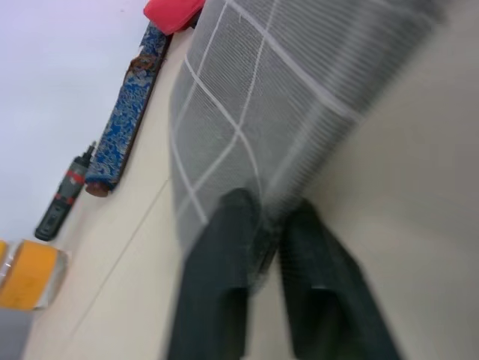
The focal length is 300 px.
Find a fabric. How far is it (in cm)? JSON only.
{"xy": [110, 157], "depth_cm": 36.5}
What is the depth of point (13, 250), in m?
0.373
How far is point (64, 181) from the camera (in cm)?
52.6
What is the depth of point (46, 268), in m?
0.381
